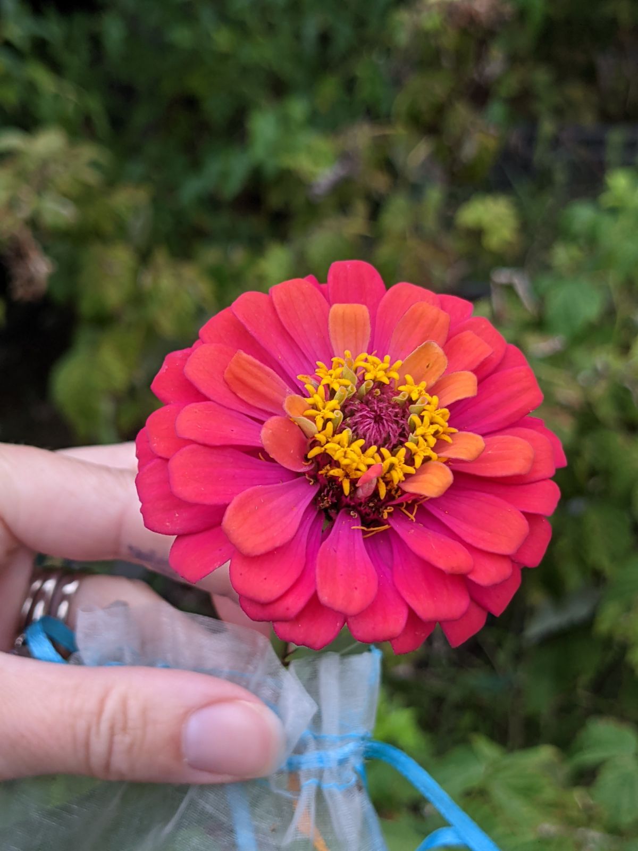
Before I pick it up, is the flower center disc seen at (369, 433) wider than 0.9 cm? yes
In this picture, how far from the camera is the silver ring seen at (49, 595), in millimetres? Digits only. 173
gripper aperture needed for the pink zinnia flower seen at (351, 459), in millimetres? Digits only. 58
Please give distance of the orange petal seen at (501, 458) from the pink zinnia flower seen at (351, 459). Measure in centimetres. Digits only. 2.1
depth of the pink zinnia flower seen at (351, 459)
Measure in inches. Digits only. 5.3
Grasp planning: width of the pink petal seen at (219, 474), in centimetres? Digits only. 0.8
